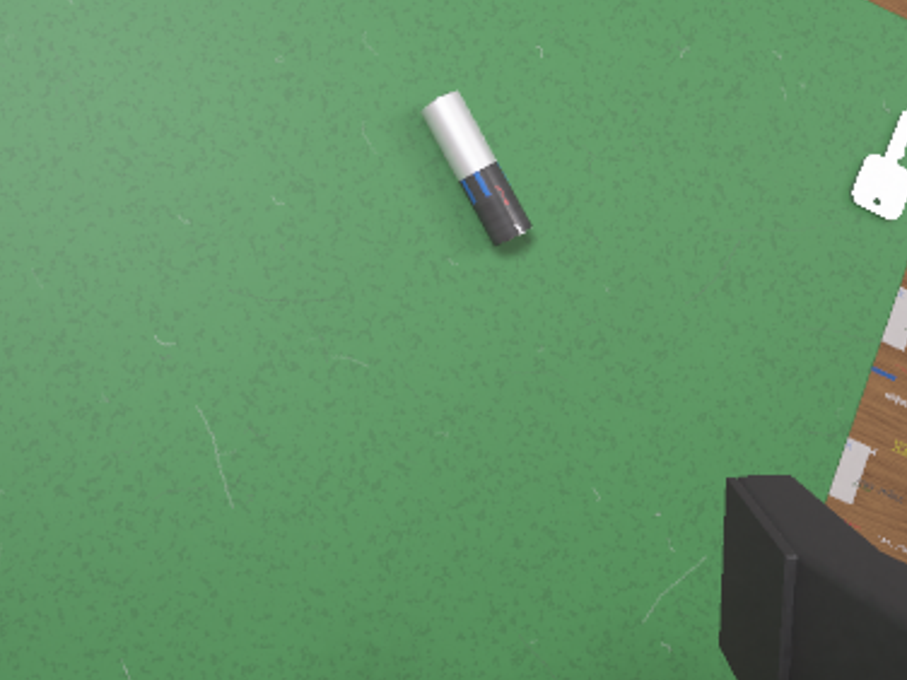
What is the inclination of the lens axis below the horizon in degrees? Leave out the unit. 79
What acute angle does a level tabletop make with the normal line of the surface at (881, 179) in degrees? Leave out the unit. 90
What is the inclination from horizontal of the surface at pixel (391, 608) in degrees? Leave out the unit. 0
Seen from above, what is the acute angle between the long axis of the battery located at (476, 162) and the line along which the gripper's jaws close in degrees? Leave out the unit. 63
